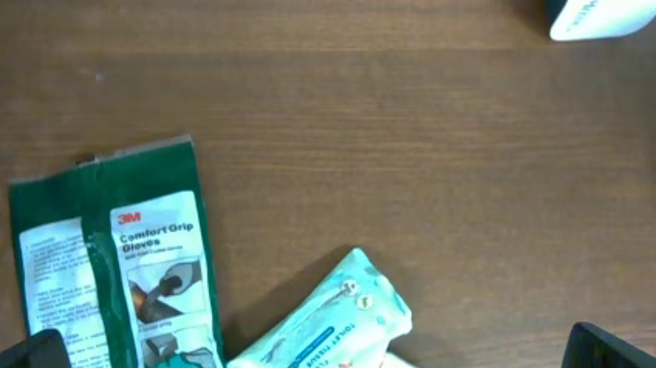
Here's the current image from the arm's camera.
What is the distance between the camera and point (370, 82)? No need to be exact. Its depth is about 41 cm.
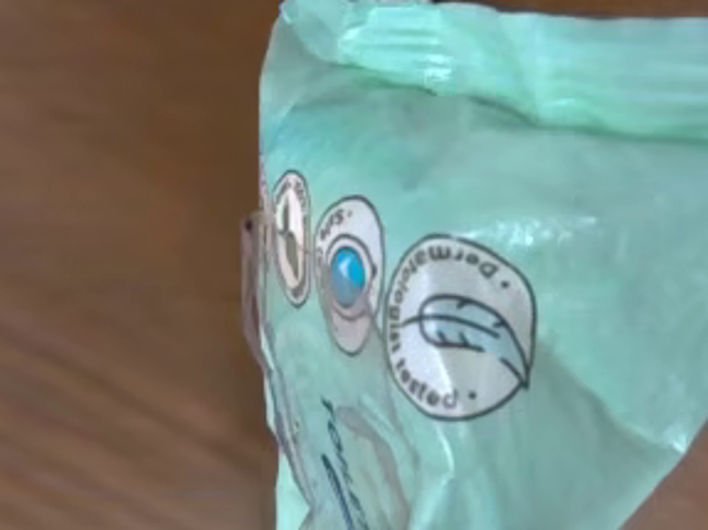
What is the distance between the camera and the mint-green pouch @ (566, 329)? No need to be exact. Its depth is about 7 cm.
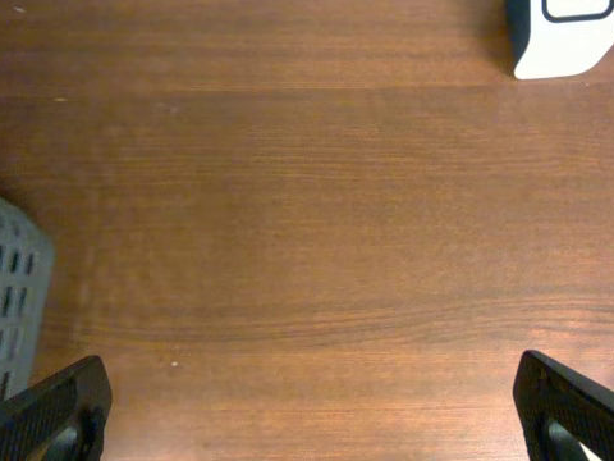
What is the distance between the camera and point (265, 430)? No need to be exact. Its depth is about 39 cm.
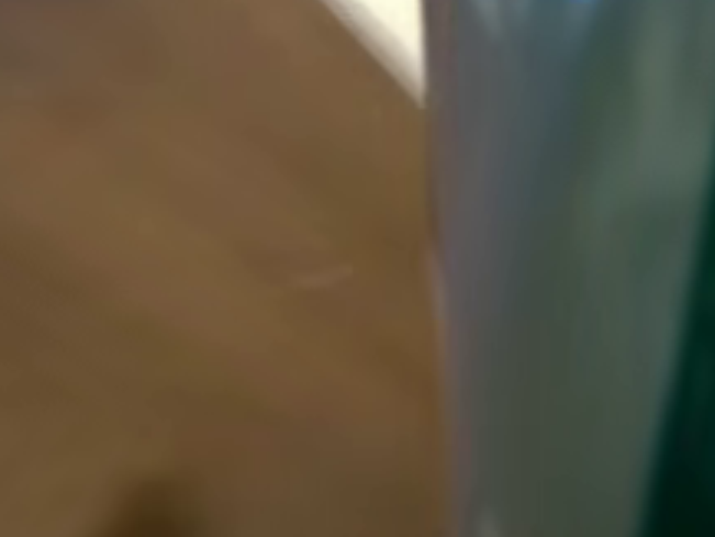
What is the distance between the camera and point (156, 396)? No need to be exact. Its depth is about 38 cm.
